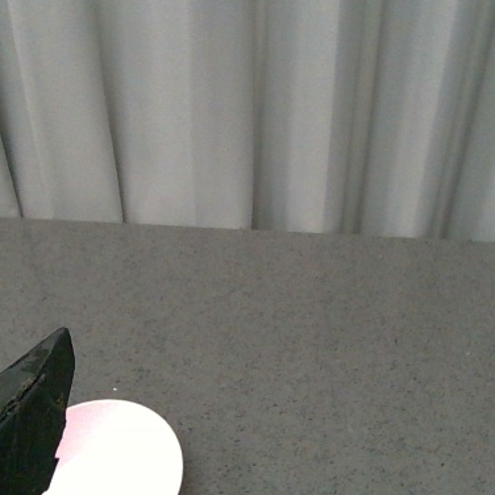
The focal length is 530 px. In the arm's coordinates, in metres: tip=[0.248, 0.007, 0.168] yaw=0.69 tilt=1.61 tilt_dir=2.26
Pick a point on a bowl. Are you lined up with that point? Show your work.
Bowl: at (119, 474)
Going straight down, the gripper lands: below the image
Offset right in the image ~ -0.101 m
Offset up in the image ~ 0.174 m
Image right, in the arm's axes = (cos(yaw), sin(yaw)) = (cos(0.69), sin(0.69)) = (0.771, 0.637)
Image up, in the arm's axes = (-sin(yaw), cos(yaw)) = (-0.637, 0.771)
Move = offset right * image right + offset up * image up = -0.101 * (0.771, 0.637) + 0.174 * (-0.637, 0.771) = (-0.189, 0.070) m
Target = tip + move = (0.248, 0.007) + (-0.189, 0.070) = (0.059, 0.077) m
Distance to move = sqrt((-0.189)**2 + 0.070**2) = 0.202 m
Lined up (within 0.02 m)? 0.202 >= 0.02, so no
